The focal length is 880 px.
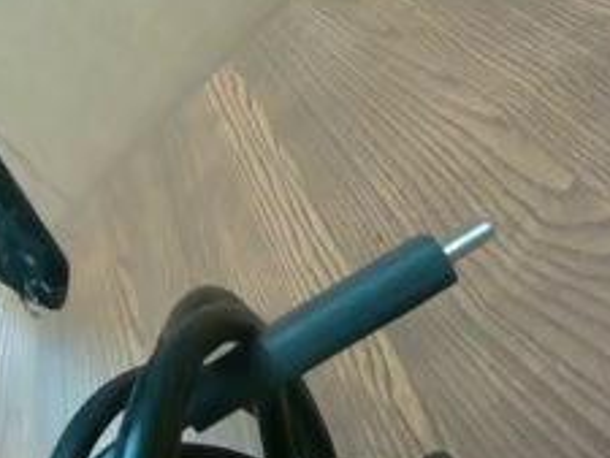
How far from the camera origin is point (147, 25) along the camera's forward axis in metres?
0.855

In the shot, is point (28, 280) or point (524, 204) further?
point (524, 204)

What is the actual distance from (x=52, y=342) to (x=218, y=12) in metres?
0.363

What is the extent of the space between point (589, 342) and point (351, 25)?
16.49 inches

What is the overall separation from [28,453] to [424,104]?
387 millimetres

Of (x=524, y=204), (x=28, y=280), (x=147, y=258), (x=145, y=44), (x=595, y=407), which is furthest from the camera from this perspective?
(x=145, y=44)

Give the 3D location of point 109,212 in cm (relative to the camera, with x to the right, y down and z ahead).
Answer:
(-19.0, -1.6, 83.6)

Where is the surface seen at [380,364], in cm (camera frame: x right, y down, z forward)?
(3.7, 7.0, 47.1)

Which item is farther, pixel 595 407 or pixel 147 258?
pixel 147 258

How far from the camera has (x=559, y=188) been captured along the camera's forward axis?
1.545ft

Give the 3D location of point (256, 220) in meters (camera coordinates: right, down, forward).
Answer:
(-0.038, -0.006, 0.648)

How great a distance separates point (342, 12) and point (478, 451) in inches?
18.52

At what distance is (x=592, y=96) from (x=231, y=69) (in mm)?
436

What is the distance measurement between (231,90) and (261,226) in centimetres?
23.6

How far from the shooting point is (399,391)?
45.1 centimetres

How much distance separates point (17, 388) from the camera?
73.6 centimetres

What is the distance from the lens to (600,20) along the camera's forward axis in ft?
1.765

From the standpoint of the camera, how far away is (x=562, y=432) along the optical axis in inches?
14.98

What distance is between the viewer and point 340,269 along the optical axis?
544mm

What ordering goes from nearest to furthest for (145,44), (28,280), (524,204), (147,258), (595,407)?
1. (28,280)
2. (595,407)
3. (524,204)
4. (147,258)
5. (145,44)

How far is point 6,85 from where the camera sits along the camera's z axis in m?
0.839

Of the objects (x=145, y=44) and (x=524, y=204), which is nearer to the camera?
(x=524, y=204)

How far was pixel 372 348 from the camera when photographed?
48.3 centimetres
